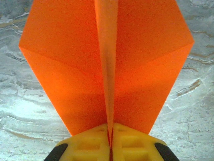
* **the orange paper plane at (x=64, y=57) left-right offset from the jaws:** Left: 27 millimetres.
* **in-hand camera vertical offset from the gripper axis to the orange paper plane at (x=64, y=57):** Up: 51 millimetres.
